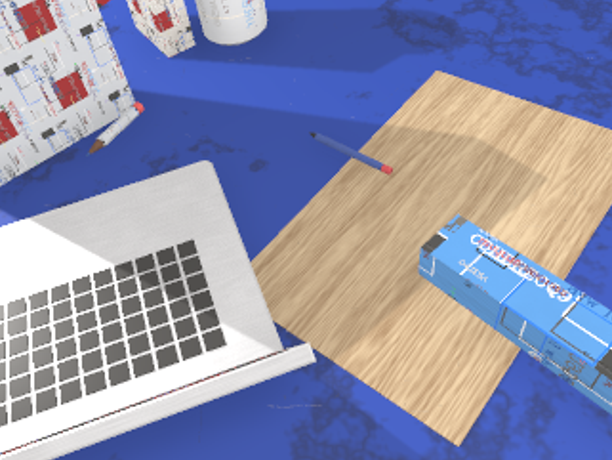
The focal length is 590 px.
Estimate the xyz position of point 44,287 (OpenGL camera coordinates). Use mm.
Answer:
(-228, -50, -504)

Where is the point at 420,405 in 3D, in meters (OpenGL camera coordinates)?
(0.079, -0.123, -0.426)

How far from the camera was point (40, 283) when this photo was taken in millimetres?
507

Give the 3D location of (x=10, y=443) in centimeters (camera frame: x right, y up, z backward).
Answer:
(-21.4, -15.4, -41.9)

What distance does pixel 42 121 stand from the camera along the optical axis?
59.6cm

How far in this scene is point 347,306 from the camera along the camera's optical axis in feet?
1.575

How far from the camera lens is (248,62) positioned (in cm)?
69.9

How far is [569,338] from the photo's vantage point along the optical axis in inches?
16.07

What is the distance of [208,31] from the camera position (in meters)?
0.714

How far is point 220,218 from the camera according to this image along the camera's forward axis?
0.535m

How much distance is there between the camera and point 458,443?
0.408m

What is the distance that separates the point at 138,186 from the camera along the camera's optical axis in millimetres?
570
